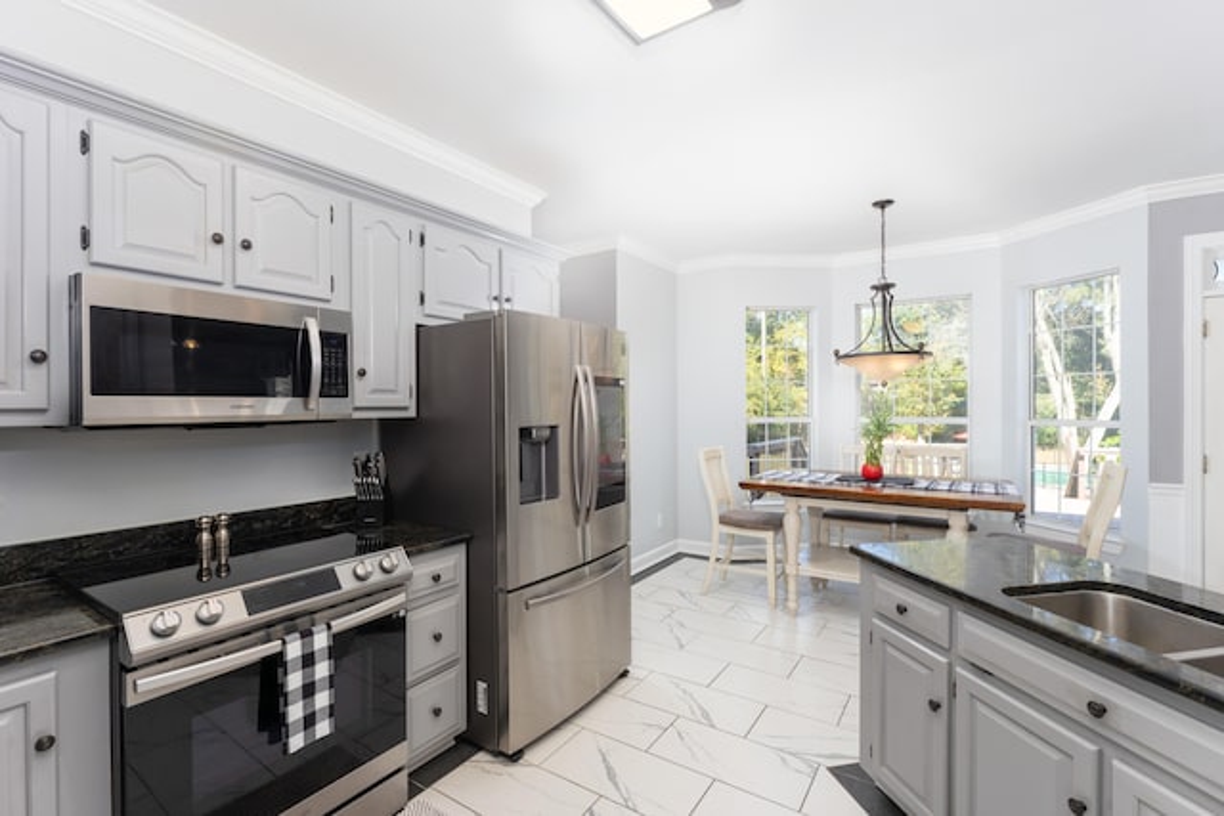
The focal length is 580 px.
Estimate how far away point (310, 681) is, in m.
1.78
